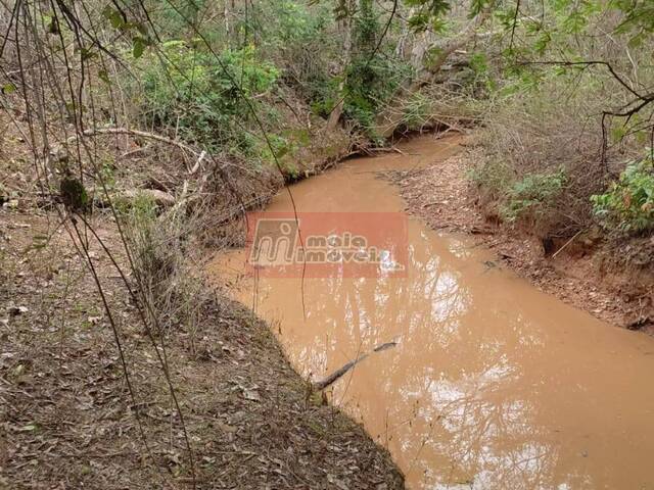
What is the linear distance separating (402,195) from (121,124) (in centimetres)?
580

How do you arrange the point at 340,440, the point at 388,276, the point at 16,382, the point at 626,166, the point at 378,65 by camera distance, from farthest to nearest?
the point at 378,65 > the point at 388,276 > the point at 626,166 > the point at 340,440 > the point at 16,382

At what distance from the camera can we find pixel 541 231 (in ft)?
25.2

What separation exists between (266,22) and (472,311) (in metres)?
8.20

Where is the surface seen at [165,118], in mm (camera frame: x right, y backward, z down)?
(-2671, -9047, -2081)

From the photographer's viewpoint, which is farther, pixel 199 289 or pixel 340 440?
pixel 199 289

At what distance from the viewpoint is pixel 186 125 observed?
29.6 feet

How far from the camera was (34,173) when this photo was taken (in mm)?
6652

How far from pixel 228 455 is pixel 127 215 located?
2.47 meters

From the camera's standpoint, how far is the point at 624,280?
257 inches

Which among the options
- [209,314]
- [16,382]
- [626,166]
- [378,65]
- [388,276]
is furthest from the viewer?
[378,65]

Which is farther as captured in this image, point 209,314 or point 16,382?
point 209,314

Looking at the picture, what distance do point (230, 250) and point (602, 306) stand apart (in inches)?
194

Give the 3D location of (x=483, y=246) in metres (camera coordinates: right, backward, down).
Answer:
(2.52, -8.80, 0.02)

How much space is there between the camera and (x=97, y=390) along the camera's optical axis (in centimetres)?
369

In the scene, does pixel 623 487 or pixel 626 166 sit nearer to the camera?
pixel 623 487

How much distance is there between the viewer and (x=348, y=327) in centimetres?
666

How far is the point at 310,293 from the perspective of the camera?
7.37 metres

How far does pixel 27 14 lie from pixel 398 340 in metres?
5.56

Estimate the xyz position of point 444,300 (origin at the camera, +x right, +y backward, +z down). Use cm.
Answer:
(161, -756, 77)

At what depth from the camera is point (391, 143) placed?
48.4 ft

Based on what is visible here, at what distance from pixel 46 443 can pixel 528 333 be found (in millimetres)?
5339

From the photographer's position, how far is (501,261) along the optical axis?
27.0ft
